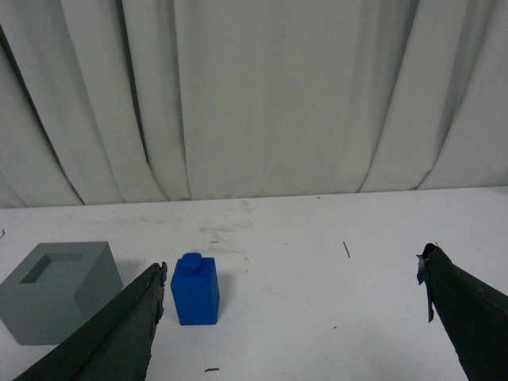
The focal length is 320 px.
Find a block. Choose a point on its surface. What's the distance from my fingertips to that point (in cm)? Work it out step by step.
Where the fingertips would meet: at (279, 265), depth ≈ 10.0 cm
Block: at (194, 286), depth ≈ 34.5 cm
Forward = object depth - fingertip depth = 34.5 - 10.0 = 24.5 cm
Right of the fingertips ≈ -7.3 cm
Down from the fingertips ≈ 7.8 cm
Straight-line distance = sqrt(forward^2 + right^2 + down^2) = sqrt(24.5^2 + (-7.3)^2 + 7.8^2) = 26.7 cm
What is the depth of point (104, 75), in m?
0.45
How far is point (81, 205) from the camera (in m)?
0.63
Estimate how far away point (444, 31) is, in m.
0.45
